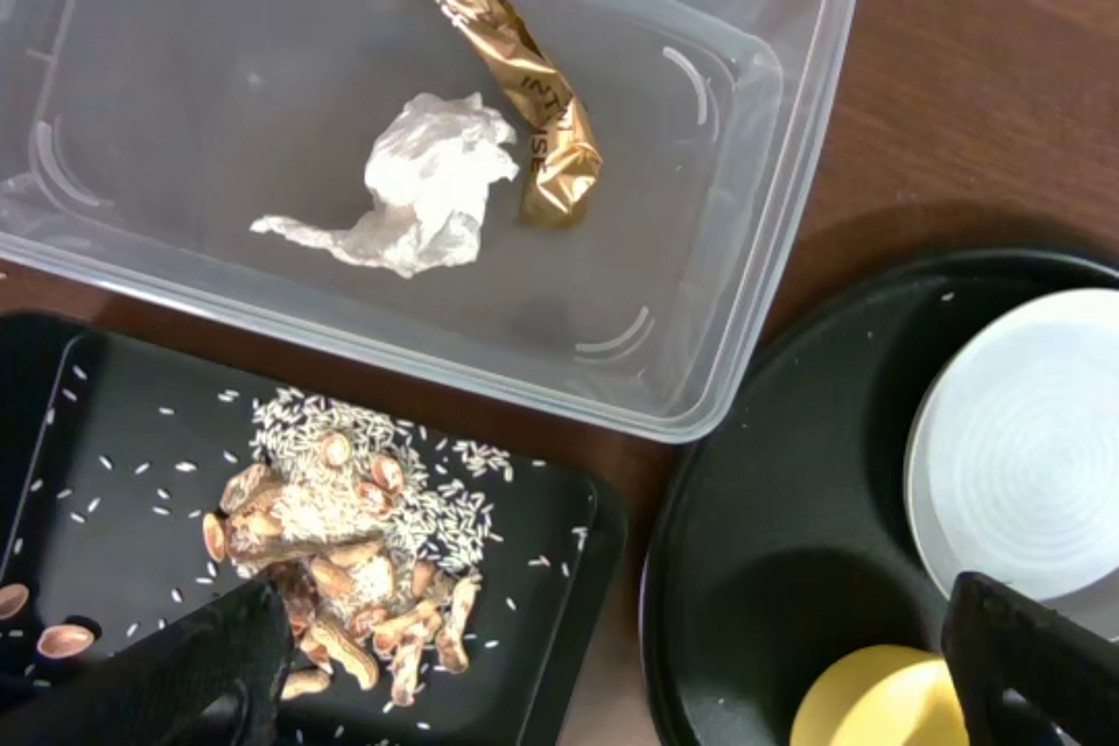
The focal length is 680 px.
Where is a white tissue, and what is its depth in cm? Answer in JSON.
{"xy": [440, 158], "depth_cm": 26.1}
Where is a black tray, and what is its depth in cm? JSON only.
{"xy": [790, 583], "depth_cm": 35.0}
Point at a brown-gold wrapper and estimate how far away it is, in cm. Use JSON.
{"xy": [564, 148], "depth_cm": 28.5}
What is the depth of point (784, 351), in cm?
33.5
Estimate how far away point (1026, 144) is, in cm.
34.9
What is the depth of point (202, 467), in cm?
30.9
